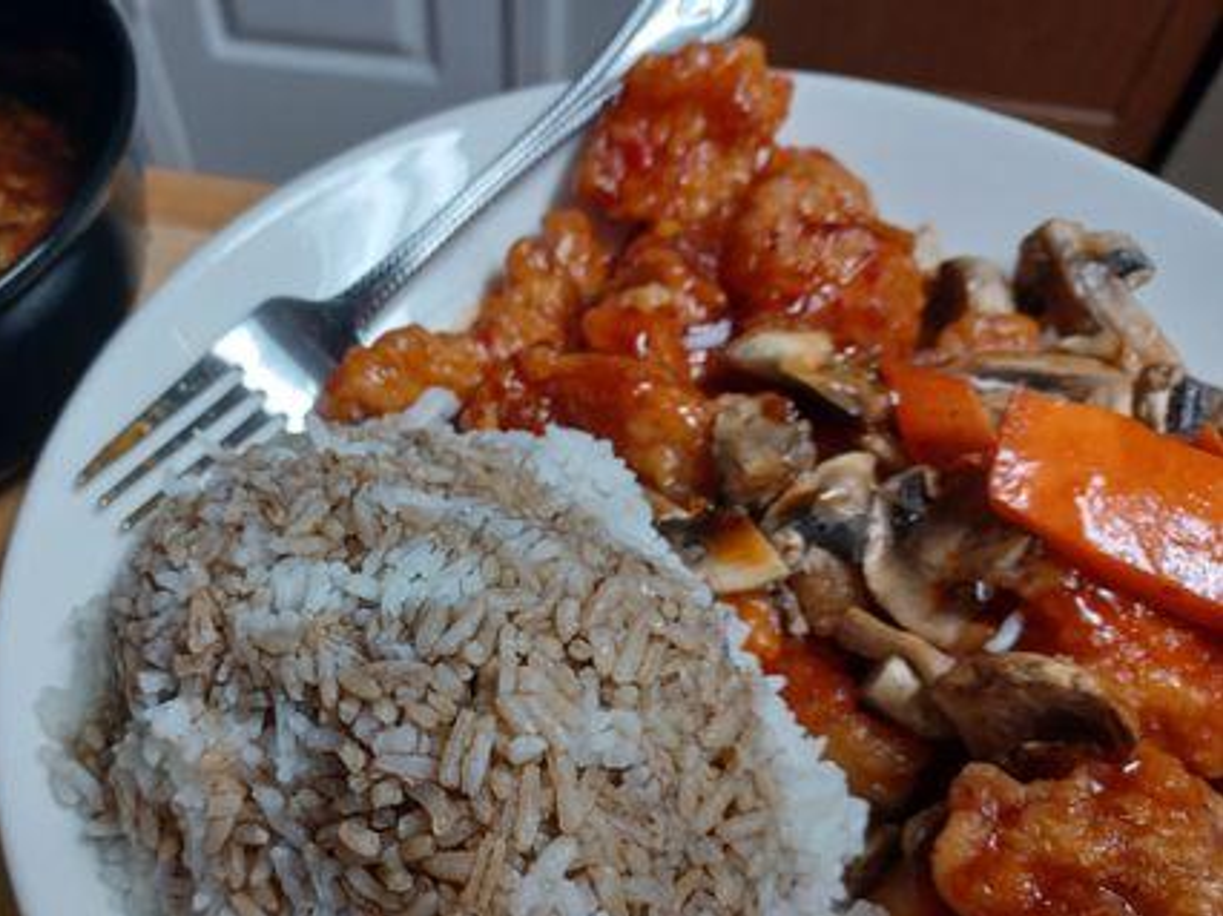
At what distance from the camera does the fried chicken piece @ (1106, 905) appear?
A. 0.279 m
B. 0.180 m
A

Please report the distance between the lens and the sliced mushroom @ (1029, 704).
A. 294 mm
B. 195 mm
A

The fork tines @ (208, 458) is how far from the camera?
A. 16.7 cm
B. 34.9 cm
B

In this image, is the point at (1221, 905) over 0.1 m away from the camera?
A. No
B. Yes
B

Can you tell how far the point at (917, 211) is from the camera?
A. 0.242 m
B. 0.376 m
B

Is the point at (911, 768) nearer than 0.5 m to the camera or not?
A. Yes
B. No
A

